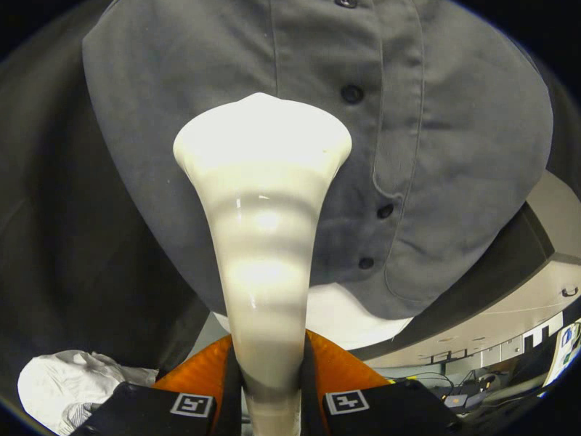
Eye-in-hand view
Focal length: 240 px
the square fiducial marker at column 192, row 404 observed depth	0.051 m.
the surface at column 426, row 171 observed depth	0.165 m.
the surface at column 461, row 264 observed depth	0.230 m.
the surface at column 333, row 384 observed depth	0.076 m.
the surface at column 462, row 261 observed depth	0.228 m.
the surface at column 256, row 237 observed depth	0.103 m.
